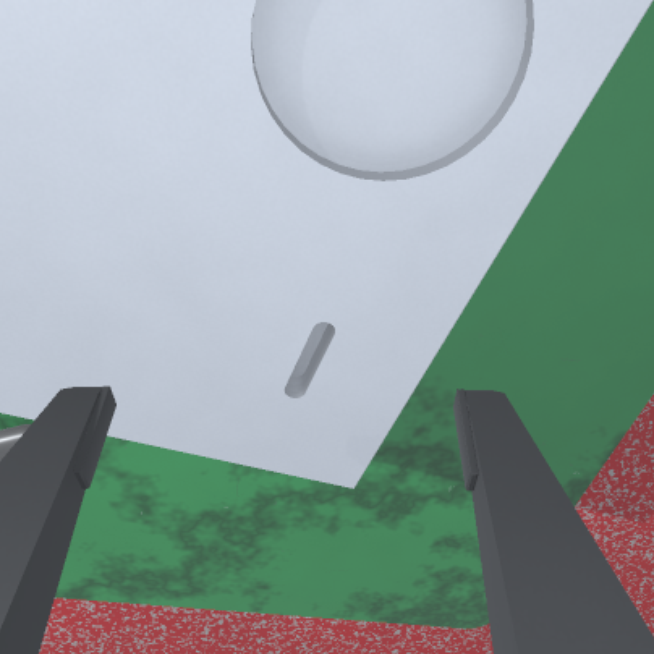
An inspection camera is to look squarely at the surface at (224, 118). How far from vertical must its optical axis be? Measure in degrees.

about 0 deg

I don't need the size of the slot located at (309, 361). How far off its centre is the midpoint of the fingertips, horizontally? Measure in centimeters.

about 1.6 centimeters

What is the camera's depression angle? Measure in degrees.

about 53 deg

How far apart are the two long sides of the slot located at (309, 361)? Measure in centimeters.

about 0.5 centimeters

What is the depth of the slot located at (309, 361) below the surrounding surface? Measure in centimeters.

about 0.8 centimeters

